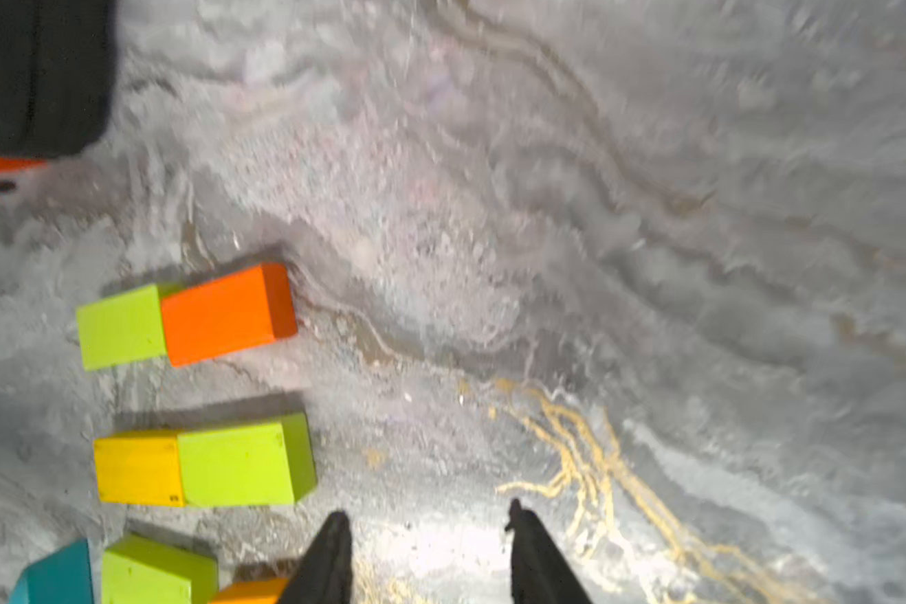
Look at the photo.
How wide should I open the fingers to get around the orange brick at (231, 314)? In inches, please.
1.1
